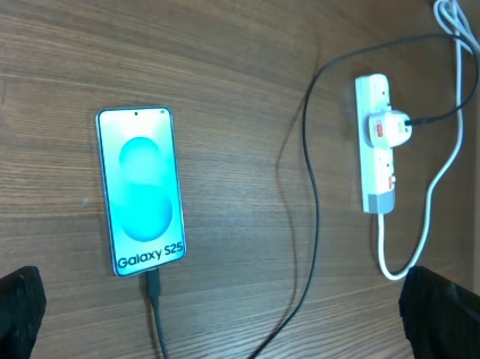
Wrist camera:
lateral offset of the phone located at (137, 154) from the gripper fingers? 7.8 cm to the left
Give me the range from the camera to the phone located at (137, 154). 32.9 cm
